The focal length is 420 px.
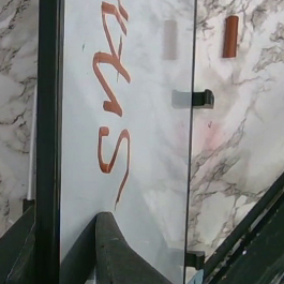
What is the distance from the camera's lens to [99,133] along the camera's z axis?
14.3 centimetres

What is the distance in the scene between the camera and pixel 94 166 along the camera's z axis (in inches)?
5.50

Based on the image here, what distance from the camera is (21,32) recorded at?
327 mm

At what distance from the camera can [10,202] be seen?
0.32 m

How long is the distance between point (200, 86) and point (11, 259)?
355mm

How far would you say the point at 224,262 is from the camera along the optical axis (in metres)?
0.45

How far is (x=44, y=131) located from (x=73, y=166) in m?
0.02

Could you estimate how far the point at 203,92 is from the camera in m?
0.41

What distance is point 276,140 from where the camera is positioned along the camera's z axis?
48.4 cm

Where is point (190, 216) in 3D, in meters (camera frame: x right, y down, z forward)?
(0.047, 0.075, 0.424)

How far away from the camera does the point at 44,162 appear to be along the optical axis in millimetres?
109

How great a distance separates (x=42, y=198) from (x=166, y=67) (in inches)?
7.12

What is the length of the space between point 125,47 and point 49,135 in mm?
78

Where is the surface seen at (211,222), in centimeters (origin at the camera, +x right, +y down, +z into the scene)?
(7.0, 8.3, 43.8)

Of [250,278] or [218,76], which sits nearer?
[218,76]

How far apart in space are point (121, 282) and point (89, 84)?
0.228 feet

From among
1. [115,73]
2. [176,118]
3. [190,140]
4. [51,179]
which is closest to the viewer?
[51,179]

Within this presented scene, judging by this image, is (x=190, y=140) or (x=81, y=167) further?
(x=190, y=140)

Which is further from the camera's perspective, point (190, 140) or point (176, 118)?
point (190, 140)

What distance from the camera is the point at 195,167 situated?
1.397 ft

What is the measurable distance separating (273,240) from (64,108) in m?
0.42

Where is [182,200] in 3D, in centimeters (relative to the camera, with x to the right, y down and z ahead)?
(3.4, 5.1, 36.9)

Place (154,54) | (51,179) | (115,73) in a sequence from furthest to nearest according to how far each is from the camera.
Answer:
(154,54) → (115,73) → (51,179)
